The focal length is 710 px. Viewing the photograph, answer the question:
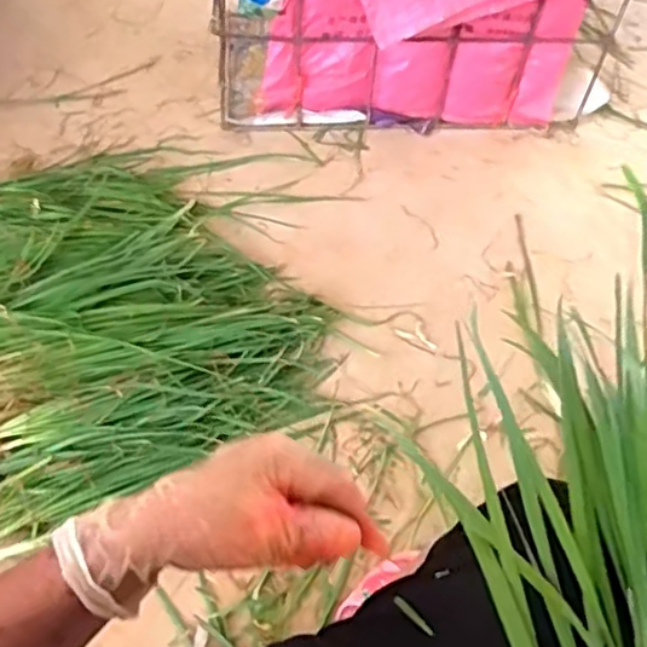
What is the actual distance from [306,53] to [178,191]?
0.364 m

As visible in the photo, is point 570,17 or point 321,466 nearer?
point 321,466

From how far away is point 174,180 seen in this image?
134.1cm

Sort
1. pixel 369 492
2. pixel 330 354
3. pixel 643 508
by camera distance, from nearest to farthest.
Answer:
1. pixel 643 508
2. pixel 369 492
3. pixel 330 354

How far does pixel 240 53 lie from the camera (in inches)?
64.00

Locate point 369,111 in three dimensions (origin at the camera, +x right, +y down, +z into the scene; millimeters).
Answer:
(89, -434, 1460)

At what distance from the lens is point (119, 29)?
5.308 ft

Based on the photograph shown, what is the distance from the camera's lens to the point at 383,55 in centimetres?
137.5

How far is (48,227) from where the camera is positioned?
109.9 cm

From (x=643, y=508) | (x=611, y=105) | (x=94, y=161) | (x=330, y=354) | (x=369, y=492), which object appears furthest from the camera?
(x=611, y=105)

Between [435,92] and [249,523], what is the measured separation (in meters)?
1.259

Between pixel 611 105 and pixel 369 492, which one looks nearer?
pixel 369 492

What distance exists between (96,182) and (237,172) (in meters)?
0.280

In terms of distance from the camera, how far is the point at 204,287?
113.7cm

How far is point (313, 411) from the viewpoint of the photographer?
1.054 m

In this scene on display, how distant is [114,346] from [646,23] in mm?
1588

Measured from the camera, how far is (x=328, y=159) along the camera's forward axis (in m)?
1.441

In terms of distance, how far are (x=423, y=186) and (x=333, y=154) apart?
0.654ft

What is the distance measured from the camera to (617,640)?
0.396 metres

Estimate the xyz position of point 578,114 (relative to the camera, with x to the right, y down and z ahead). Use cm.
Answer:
(53.8, -44.8, 156.8)

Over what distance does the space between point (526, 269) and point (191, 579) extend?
0.793 meters

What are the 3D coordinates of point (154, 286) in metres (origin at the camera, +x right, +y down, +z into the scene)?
(-0.271, -0.060, 1.105)

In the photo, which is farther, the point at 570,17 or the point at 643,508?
the point at 570,17
